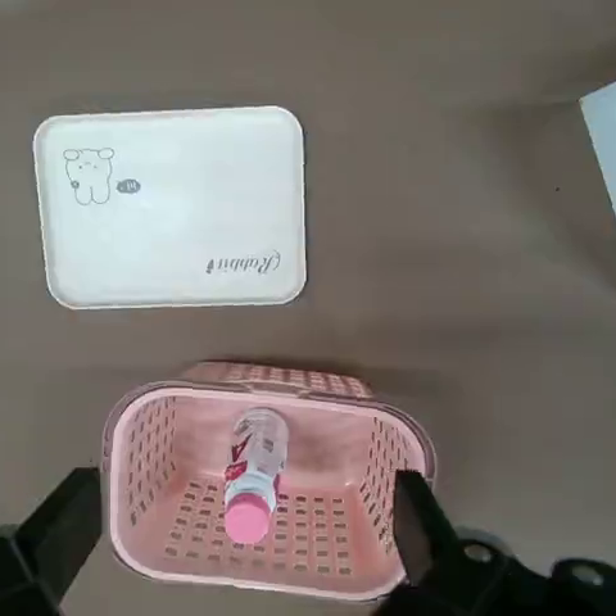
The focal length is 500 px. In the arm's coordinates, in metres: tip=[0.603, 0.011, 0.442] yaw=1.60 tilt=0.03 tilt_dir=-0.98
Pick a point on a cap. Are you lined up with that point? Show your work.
Cap: pixel (247, 516)
Spot straight below the gripper: (286, 304)
Offset right in the image: about -0.029 m
Offset up in the image: about -0.155 m
Image right, in the arm's axes = (cos(yaw), sin(yaw)) = (cos(1.60), sin(1.60)) = (-0.029, 1.000)
Image up, in the arm's axes = (-sin(yaw), cos(yaw)) = (-1.000, -0.029)
Move = offset right * image right + offset up * image up = -0.029 * (-0.029, 1.000) + (-0.155) * (-1.000, -0.029) = (0.156, -0.025) m
New position = tip + move = (0.603, 0.011) + (0.156, -0.025) = (0.759, -0.014) m
Distance to move = sqrt(0.156^2 + (-0.025)^2) = 0.158 m
Lined up (within 0.02 m)? 0.158 >= 0.02, so no
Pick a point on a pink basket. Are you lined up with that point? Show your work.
Pink basket: pixel (327, 546)
Spot straight below the gripper: (286, 304)
Offset right in the image: about 0.047 m
Offset up in the image: about -0.247 m
Image right, in the arm's axes = (cos(yaw), sin(yaw)) = (cos(1.60), sin(1.60)) = (-0.029, 1.000)
Image up, in the arm's axes = (-sin(yaw), cos(yaw)) = (-1.000, -0.029)
Move = offset right * image right + offset up * image up = 0.047 * (-0.029, 1.000) + (-0.247) * (-1.000, -0.029) = (0.246, 0.054) m
New position = tip + move = (0.603, 0.011) + (0.246, 0.054) = (0.849, 0.065) m
Distance to move = sqrt(0.246^2 + 0.054^2) = 0.252 m
Lined up (within 0.02 m)? 0.252 >= 0.02, so no
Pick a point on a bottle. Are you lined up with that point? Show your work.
Bottle: pixel (256, 467)
Spot straight below the gripper: (286, 304)
Offset right in the image: about -0.025 m
Offset up in the image: about -0.134 m
Image right, in the arm's axes = (cos(yaw), sin(yaw)) = (cos(1.60), sin(1.60)) = (-0.029, 1.000)
Image up, in the arm's axes = (-sin(yaw), cos(yaw)) = (-1.000, -0.029)
Move = offset right * image right + offset up * image up = -0.025 * (-0.029, 1.000) + (-0.134) * (-1.000, -0.029) = (0.135, -0.021) m
New position = tip + move = (0.603, 0.011) + (0.135, -0.021) = (0.738, -0.010) m
Distance to move = sqrt(0.135^2 + (-0.021)^2) = 0.137 m
Lined up (within 0.02 m)? 0.137 >= 0.02, so no
